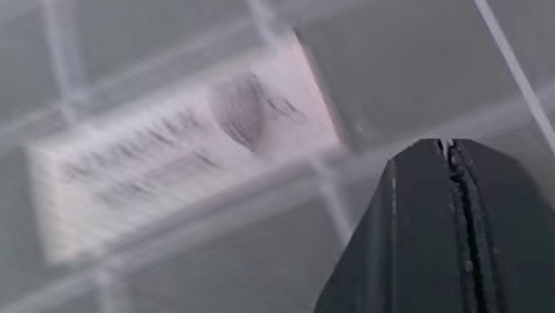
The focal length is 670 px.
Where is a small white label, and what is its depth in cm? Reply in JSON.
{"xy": [127, 168], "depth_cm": 12.7}
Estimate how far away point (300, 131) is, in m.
0.124
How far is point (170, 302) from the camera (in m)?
0.111
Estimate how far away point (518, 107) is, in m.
0.122
